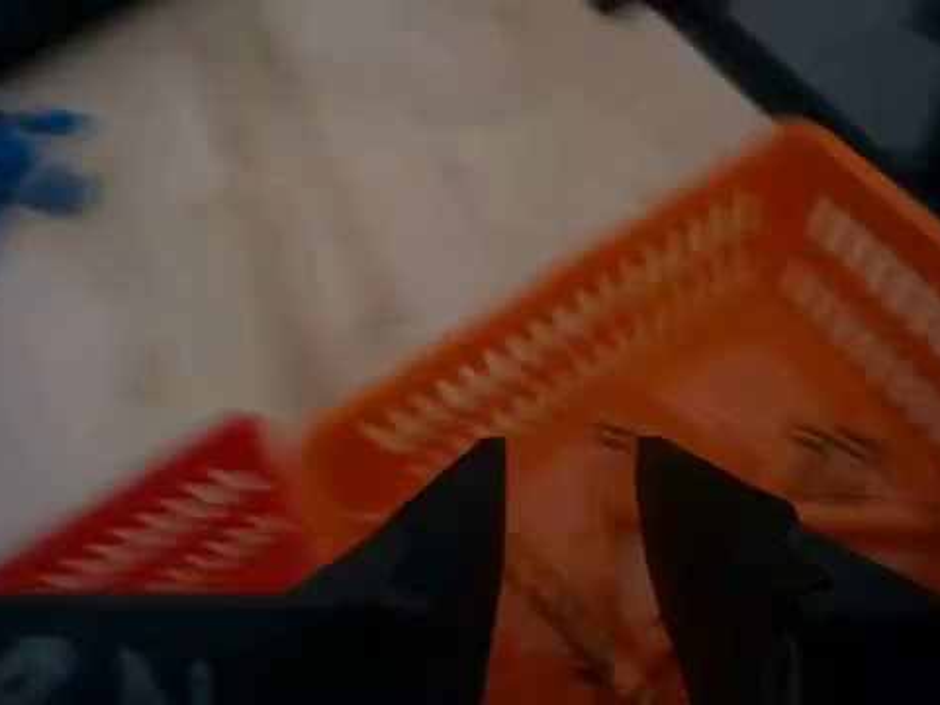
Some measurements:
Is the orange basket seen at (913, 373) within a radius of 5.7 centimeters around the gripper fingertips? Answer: no
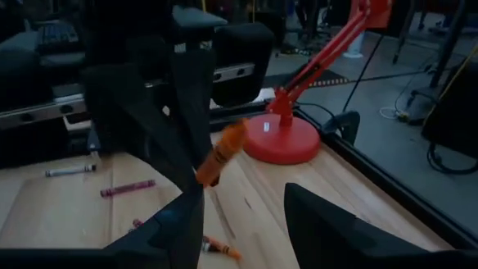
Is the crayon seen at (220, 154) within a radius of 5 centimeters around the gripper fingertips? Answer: yes
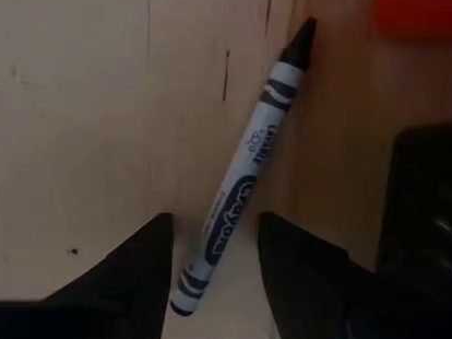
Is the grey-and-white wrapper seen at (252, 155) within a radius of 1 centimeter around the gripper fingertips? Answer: no
